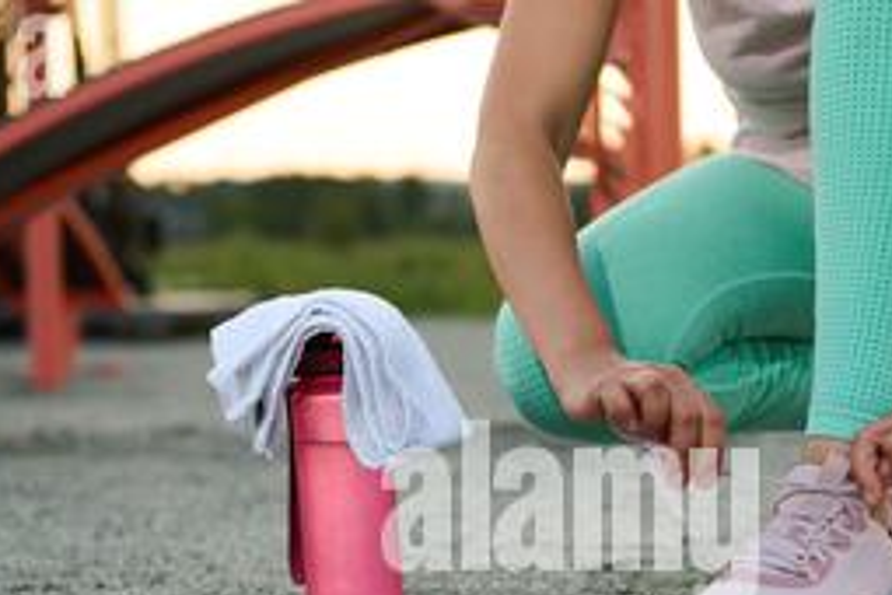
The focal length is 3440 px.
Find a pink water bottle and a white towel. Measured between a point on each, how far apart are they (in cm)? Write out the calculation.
Pink water bottle: pixel (341, 523), depth ≈ 237.6 cm
White towel: pixel (369, 376), depth ≈ 231.8 cm
Offset in the image plane ≈ 10.1 cm
Depth offset = 237.6 - 231.8 = 5.8 cm
Straight-line distance = √(offset in the image plane² + depth offset²) = √(10.1² + 5.8²) = 11.6 cm
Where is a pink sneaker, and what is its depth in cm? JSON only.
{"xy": [806, 589], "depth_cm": 227.8}
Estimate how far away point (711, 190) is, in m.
2.524
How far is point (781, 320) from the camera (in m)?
2.529
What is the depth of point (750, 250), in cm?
249.8
